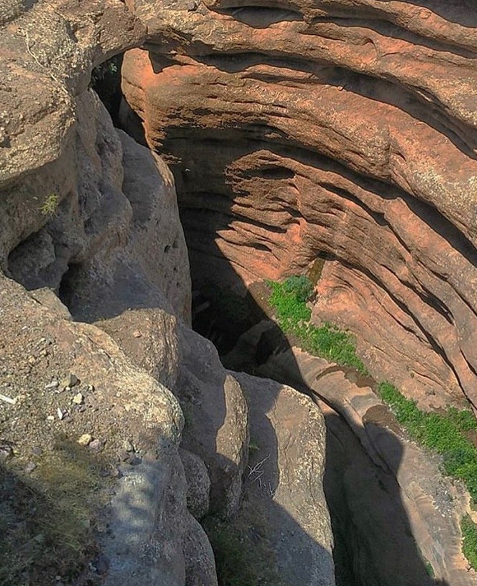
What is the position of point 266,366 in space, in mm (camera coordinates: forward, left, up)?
(12245, -551, -1433)

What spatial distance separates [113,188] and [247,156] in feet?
14.1

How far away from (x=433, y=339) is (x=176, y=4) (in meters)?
6.61

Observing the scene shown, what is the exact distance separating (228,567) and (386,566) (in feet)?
16.1

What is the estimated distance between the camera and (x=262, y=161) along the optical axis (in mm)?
11395

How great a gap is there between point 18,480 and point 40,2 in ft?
16.4

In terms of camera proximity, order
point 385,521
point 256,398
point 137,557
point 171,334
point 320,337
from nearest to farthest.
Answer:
point 137,557 → point 171,334 → point 256,398 → point 385,521 → point 320,337

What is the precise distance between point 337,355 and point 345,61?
17.2ft

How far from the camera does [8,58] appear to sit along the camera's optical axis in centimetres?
575

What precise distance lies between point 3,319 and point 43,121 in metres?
1.85

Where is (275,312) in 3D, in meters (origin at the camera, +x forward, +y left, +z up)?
(12.46, -0.74, -0.40)

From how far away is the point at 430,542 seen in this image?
30.7ft

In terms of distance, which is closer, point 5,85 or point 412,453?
point 5,85

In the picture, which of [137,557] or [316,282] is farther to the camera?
[316,282]

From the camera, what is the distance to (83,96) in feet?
26.0

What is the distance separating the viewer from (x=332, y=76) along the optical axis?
9.73 m

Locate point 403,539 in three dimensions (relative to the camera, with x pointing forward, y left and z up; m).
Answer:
(9.65, -2.56, -3.82)

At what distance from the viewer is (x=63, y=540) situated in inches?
143

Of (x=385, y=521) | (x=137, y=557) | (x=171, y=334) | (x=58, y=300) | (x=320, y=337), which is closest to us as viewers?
(x=137, y=557)

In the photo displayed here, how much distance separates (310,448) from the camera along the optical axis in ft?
23.6

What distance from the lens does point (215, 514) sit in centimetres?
598

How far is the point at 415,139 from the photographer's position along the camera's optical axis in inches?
343

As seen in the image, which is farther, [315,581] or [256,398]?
[256,398]
